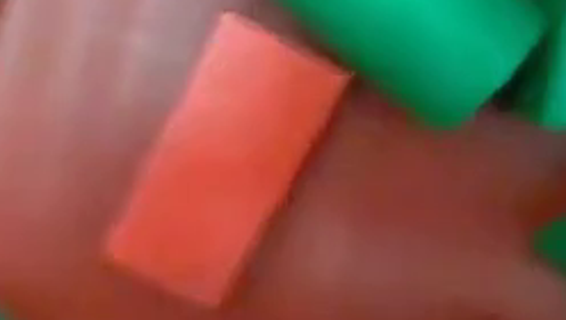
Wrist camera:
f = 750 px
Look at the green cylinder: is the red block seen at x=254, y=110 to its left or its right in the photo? left
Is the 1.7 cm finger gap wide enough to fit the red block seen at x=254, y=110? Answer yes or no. No.
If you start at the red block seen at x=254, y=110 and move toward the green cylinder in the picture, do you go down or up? up
